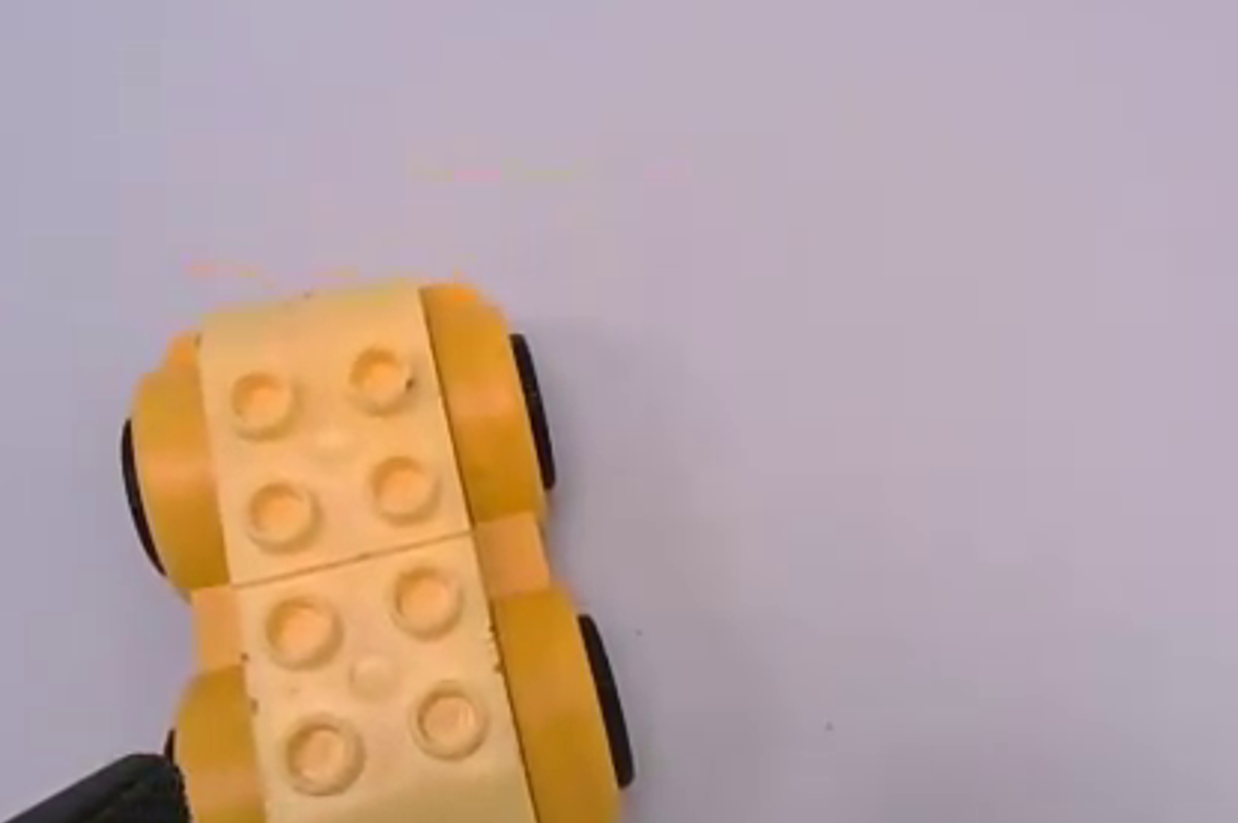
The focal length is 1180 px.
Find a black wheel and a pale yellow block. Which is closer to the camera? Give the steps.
Black wheel: pixel (592, 633), depth ≈ 17.2 cm
Pale yellow block: pixel (398, 806), depth ≈ 14.6 cm
Compare the depths: 14.6 < 17.2
Answer: pale yellow block
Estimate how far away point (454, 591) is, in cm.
15.3
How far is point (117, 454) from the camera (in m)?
0.193
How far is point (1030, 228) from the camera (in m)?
0.236
